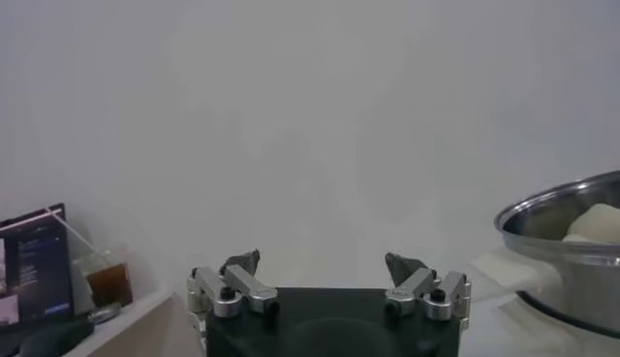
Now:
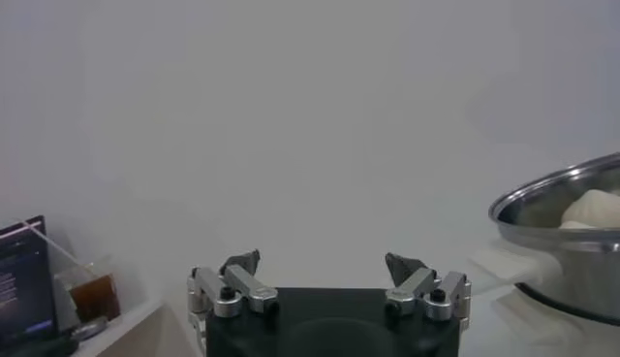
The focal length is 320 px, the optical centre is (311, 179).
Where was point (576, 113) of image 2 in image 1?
[589, 126]
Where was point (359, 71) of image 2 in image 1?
[374, 76]
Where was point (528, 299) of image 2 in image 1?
[528, 307]
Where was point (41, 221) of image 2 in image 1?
[61, 209]
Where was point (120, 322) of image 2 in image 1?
[132, 309]
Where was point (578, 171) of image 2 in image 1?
[586, 184]
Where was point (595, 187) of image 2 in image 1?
[603, 201]
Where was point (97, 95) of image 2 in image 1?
[119, 90]
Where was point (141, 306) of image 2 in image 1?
[153, 294]
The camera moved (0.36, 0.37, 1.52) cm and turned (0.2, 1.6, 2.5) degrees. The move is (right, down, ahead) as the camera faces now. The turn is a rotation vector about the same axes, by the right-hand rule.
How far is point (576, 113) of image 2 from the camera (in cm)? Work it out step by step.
In image 1: (589, 126)
Lens distortion: small
Corrected for the turn = (589, 126) rotated by (-0.2, -1.6, -2.5) degrees = (571, 117)
Disparity in x = 571 − 576 = -5 px, too small to triangulate
Depth ≈ 58.7 cm
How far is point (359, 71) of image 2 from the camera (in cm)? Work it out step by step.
In image 1: (374, 76)
Lens distortion: small
Corrected for the turn = (374, 76) rotated by (-0.2, -1.6, -2.5) degrees = (360, 75)
Disparity in y = 75 − 71 = 4 px, too small to triangulate
Depth ≈ 61.7 cm
